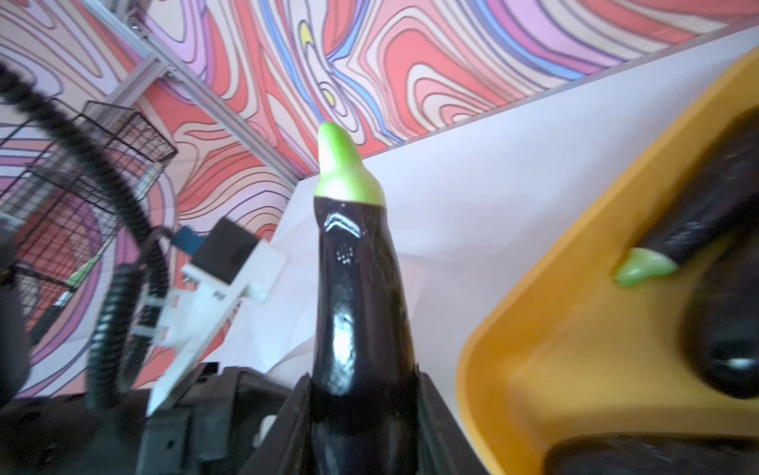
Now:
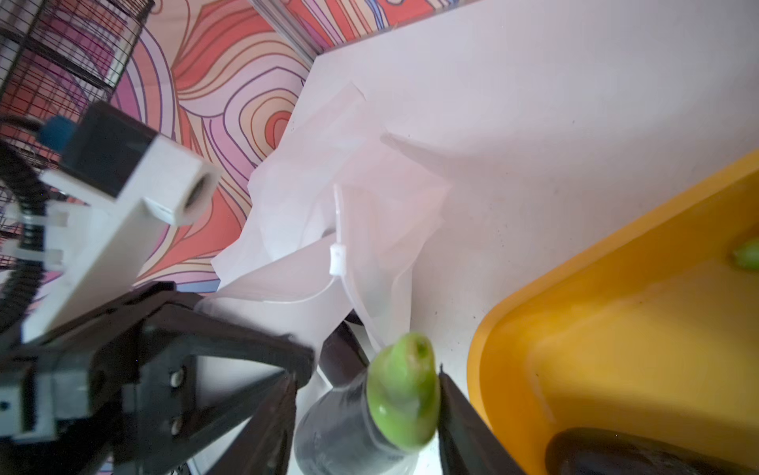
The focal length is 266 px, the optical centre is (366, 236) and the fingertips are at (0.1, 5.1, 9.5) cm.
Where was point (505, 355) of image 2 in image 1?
[487, 383]
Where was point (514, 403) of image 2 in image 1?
[503, 427]
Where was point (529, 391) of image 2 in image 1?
[512, 415]
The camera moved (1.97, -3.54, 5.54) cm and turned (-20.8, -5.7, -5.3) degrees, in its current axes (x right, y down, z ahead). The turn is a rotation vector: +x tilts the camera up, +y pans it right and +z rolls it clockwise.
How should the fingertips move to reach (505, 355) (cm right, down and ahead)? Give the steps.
Match in image 1: (487, 383)
Lens distortion: small
Without the rotation = (487, 383) rotated by (20.8, 5.7, 5.3) degrees = (494, 288)
Parallax in y = 288 − 355 = -67 px
Pixels from centre = 288 − 236 = 52 px
Depth = (focal length × move down − pixels from centre × move ahead) / parallax = (266 × (-3.54) − 52 × 5.54) / (-67) = (-941.64 − 288.08) / (-67) = -1229.72 / (-67) = 18.4 cm
Right of the camera ≈ 9.7 cm
Down from the camera ≈ 7.6 cm
From the fingertips = (right, down, depth) − fingertips = (9.7, 7.6, 18.4) − (0.1, 5.1, 9.5) = (9.6, 2.5, 8.9) cm
Between the fingers? no
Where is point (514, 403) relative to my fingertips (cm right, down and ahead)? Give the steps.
Match in image 1: (503, 427)
Lens distortion: small
Without the rotation = (503, 427) rotated by (20.8, 5.7, 5.3) degrees = (499, 323)
Parallax in y = 323 − 403 = -80 px
Pixels from centre = 323 − 236 = 87 px
Depth = (focal length × move down − pixels from centre × move ahead) / parallax = (266 × (-3.54) − 87 × 5.54) / (-80) = (-941.64 − 481.98) / (-80) = -1423.62 / (-80) = 17.8 cm
Right of the camera ≈ 10.0 cm
Down from the camera ≈ 10.4 cm
From the fingertips = (right, down, depth) − fingertips = (10.0, 10.4, 17.8) − (0.1, 5.1, 9.5) = (9.9, 5.3, 8.3) cm
Between the fingers? no
